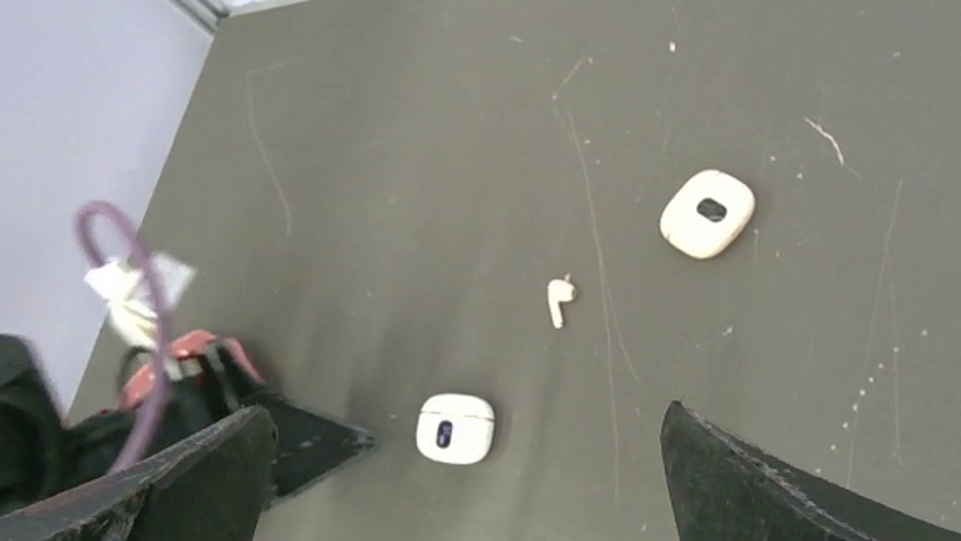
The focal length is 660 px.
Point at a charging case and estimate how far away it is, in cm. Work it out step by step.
Location: (456, 427)
Edge pixels: (417, 423), (492, 434)
Apparent size = √((492 - 417)² + (434 - 423)²) = 76 px
Real size ≈ 5.2 cm
Distance from the camera = focal length × real size / apparent size = 660 × 5.2 / 76 = 45.2 cm
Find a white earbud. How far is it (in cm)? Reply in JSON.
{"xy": [560, 290], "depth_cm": 43.9}
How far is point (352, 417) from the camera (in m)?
0.498
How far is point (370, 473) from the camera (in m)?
0.474
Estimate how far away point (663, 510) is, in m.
0.373
